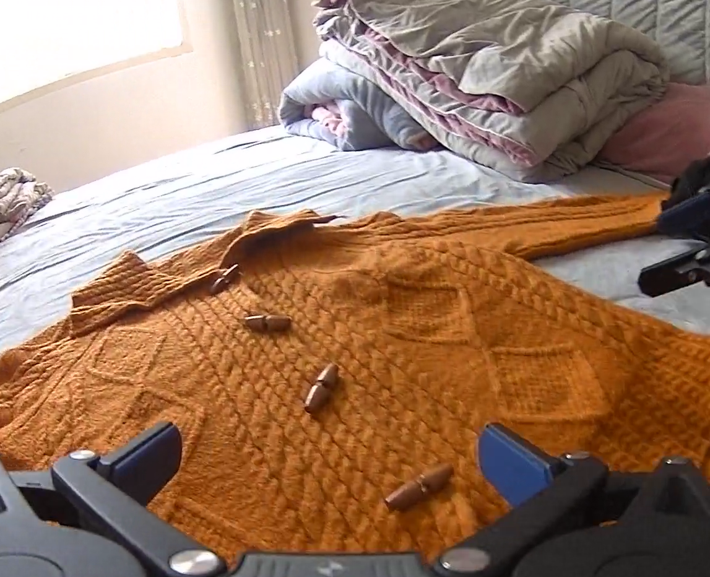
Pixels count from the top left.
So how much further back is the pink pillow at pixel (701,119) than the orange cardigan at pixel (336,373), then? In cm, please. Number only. 30.9
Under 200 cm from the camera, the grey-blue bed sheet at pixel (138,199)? Yes
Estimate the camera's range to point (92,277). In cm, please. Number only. 58.6
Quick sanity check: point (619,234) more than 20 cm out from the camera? Yes
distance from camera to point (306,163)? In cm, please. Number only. 96.7
